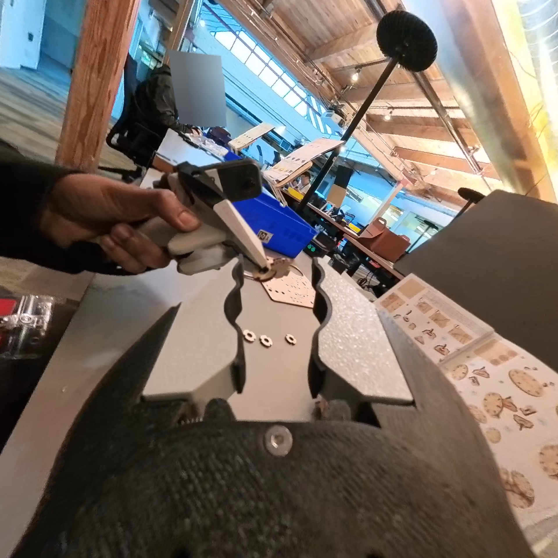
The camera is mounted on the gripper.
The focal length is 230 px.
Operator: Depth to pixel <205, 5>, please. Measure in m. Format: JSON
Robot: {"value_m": 4.82}
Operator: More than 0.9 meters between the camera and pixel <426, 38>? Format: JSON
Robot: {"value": true}
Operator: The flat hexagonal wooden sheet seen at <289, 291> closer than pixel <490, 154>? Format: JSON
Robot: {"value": true}
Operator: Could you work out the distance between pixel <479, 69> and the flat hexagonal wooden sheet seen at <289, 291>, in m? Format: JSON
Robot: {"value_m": 3.43}
